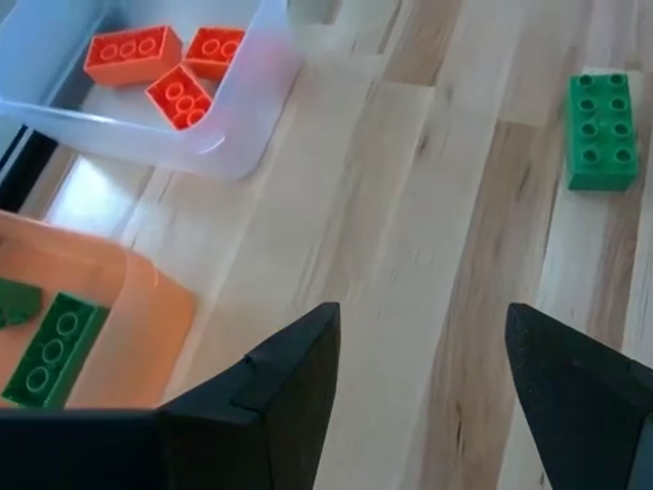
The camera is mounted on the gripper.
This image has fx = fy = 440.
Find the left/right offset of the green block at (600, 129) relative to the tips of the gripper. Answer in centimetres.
Right by 10.1cm
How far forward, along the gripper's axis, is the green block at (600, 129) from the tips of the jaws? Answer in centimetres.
Roughly 14.5cm
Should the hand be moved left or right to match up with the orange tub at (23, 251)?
Left
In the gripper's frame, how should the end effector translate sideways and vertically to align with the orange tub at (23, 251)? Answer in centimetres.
Left by 26.1cm / down by 4.7cm
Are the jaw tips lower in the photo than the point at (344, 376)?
No
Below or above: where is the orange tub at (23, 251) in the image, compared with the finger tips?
Above
